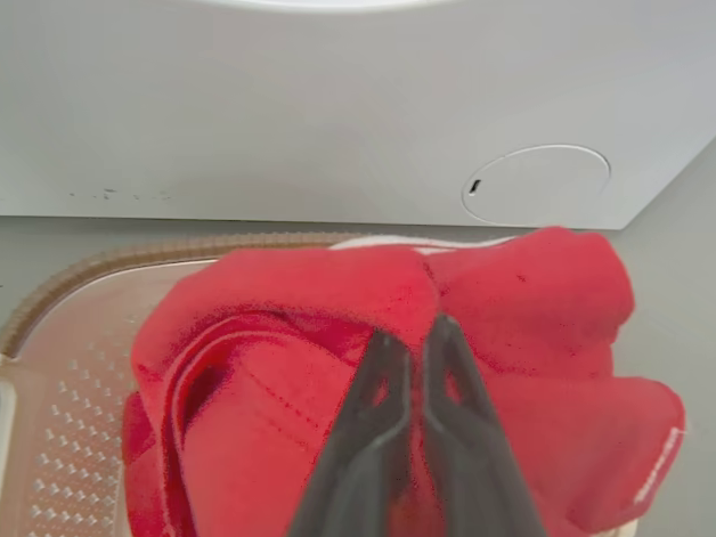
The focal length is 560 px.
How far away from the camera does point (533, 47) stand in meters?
0.309

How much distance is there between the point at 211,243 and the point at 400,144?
0.147 metres

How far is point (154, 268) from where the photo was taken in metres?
0.319

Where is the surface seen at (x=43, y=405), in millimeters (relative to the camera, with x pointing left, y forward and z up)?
(160, 305, -71)

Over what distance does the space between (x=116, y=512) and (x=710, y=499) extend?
43.7cm

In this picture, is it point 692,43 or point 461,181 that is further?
point 461,181

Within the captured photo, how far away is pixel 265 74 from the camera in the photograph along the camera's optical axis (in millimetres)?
332

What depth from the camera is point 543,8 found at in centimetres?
28.7

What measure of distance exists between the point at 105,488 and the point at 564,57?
37.7 cm

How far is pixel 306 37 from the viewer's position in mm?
307

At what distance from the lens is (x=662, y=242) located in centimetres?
52.2

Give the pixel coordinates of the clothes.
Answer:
[545, 303]

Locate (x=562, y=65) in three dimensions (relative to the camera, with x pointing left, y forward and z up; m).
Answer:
(-0.118, 0.321, 0.118)

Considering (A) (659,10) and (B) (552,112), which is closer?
(A) (659,10)

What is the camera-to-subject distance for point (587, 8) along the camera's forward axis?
0.286m

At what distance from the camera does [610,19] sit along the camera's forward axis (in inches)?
11.46

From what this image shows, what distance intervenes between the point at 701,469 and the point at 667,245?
0.212 meters

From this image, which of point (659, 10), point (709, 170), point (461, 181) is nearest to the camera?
point (659, 10)
